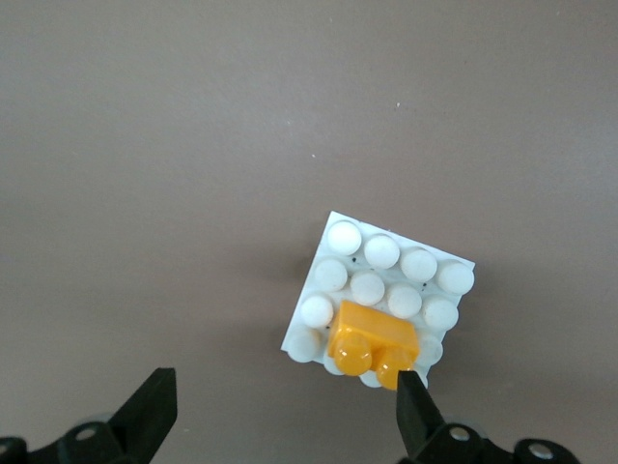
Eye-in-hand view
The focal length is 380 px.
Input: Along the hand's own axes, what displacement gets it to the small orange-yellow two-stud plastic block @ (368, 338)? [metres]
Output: 0.051 metres to the right / 0.021 metres down / 0.106 metres forward
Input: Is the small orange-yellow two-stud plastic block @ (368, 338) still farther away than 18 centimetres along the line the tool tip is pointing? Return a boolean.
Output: false
